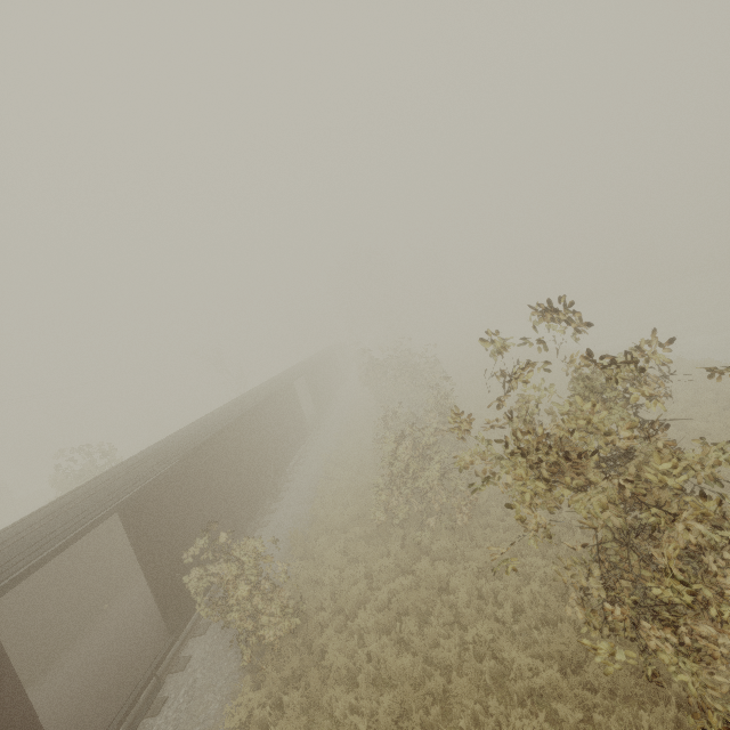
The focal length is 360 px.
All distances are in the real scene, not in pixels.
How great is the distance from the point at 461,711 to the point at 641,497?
18.3 ft

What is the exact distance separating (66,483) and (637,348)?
2501 centimetres

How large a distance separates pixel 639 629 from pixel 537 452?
2.80m

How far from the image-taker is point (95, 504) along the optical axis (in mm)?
8266

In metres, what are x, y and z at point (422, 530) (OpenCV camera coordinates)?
(1.91, 5.52, 12.13)

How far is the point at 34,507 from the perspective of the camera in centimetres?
3409

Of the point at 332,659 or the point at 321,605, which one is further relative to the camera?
the point at 321,605

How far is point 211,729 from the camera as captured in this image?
7.71m

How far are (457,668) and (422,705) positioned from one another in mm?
1181

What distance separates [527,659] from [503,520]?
210 inches

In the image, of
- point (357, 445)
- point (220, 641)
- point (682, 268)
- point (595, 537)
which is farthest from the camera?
point (682, 268)

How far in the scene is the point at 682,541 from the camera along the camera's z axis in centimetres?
373

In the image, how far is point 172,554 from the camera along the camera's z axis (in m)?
9.47

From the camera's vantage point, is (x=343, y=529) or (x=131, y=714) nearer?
(x=131, y=714)

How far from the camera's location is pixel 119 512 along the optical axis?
27.3ft

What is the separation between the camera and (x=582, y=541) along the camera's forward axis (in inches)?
370

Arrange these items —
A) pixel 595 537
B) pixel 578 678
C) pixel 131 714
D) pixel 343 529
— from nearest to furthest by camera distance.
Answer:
pixel 595 537 → pixel 578 678 → pixel 131 714 → pixel 343 529

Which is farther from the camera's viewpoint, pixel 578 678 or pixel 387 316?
pixel 387 316

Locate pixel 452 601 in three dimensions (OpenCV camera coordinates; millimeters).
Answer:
(2265, 6145, 9477)

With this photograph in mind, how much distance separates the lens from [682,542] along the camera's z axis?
147 inches
